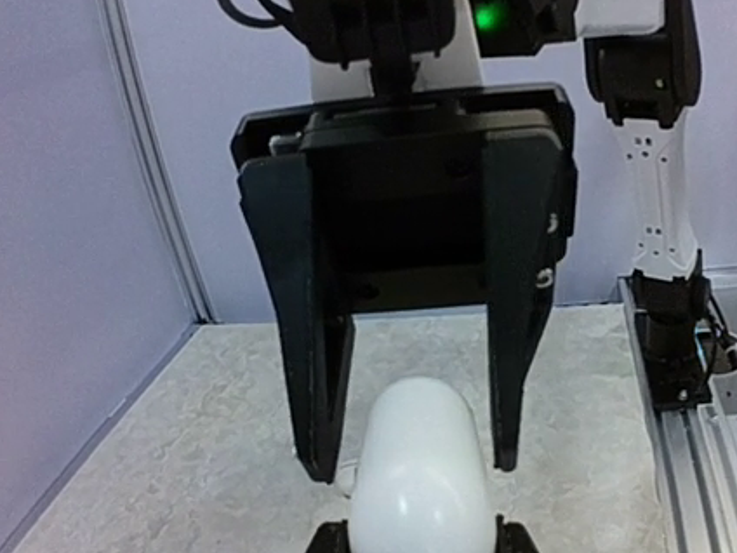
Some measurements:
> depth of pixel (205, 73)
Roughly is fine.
Around 88 centimeters.
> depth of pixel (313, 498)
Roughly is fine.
Around 60 centimeters.
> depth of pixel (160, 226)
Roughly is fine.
Around 100 centimeters.
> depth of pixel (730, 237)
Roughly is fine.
Around 77 centimeters.
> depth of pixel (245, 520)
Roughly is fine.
Around 58 centimeters.
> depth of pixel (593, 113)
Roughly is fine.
Around 75 centimeters.
